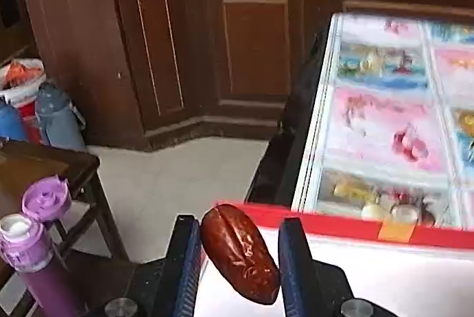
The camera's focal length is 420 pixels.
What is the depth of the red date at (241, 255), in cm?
11.5
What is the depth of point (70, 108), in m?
1.528
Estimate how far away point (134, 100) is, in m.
1.543
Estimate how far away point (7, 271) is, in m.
0.616
